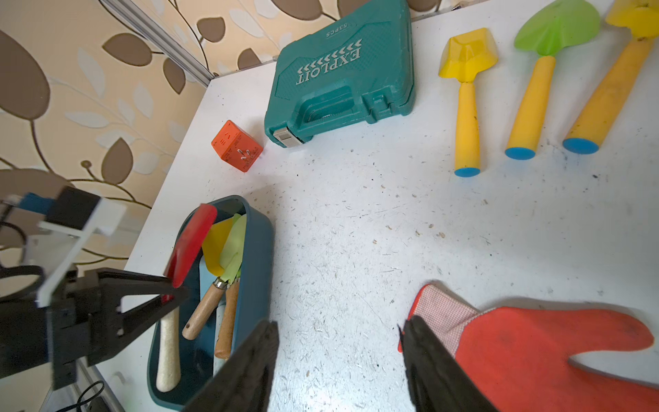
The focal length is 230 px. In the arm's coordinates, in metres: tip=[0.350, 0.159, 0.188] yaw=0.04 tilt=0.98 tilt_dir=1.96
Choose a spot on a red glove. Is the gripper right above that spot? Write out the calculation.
Red glove: pixel (513, 346)
Where the gripper would land: (413, 323)
Error right in the image: about 0.078 m
Error up in the image: about -0.014 m
Image right, in the arm's axes = (cos(yaw), sin(yaw)) = (cos(0.04), sin(0.04)) = (0.999, 0.040)
Image up, in the arm's axes = (-sin(yaw), cos(yaw)) = (-0.040, 0.999)
Move = error right * image right + error up * image up = 0.078 * (0.999, 0.040) + (-0.014) * (-0.040, 0.999) = (0.078, -0.011) m
New position = tip + move = (0.350, 0.159) + (0.078, -0.011) = (0.428, 0.148) m
Length of the move = sqrt(0.078^2 + (-0.011)^2) = 0.079 m
Lined up (within 0.02 m)? 0.079 >= 0.02, so no
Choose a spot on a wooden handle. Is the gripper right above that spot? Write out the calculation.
Wooden handle: pixel (168, 376)
Where the gripper would land: (413, 323)
Error right in the image: about -0.281 m
Error up in the image: about -0.059 m
Image right, in the arm's axes = (cos(yaw), sin(yaw)) = (cos(0.04), sin(0.04)) = (0.999, 0.040)
Image up, in the arm's axes = (-sin(yaw), cos(yaw)) = (-0.040, 0.999)
Move = error right * image right + error up * image up = -0.281 * (0.999, 0.040) + (-0.059) * (-0.040, 0.999) = (-0.278, -0.070) m
New position = tip + move = (0.350, 0.159) + (-0.278, -0.070) = (0.072, 0.089) m
Length of the move = sqrt((-0.278)^2 + (-0.070)^2) = 0.287 m
Lined up (within 0.02 m)? 0.287 >= 0.02, so no
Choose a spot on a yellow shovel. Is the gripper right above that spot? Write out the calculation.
Yellow shovel: pixel (470, 56)
Where the gripper would land: (413, 323)
Error right in the image: about 0.107 m
Error up in the image: about 0.273 m
Image right, in the arm's axes = (cos(yaw), sin(yaw)) = (cos(0.04), sin(0.04)) = (0.999, 0.040)
Image up, in the arm's axes = (-sin(yaw), cos(yaw)) = (-0.040, 0.999)
Move = error right * image right + error up * image up = 0.107 * (0.999, 0.040) + 0.273 * (-0.040, 0.999) = (0.096, 0.277) m
New position = tip + move = (0.350, 0.159) + (0.096, 0.277) = (0.446, 0.436) m
Length of the move = sqrt(0.096^2 + 0.277^2) = 0.293 m
Lined up (within 0.02 m)? 0.293 >= 0.02, so no
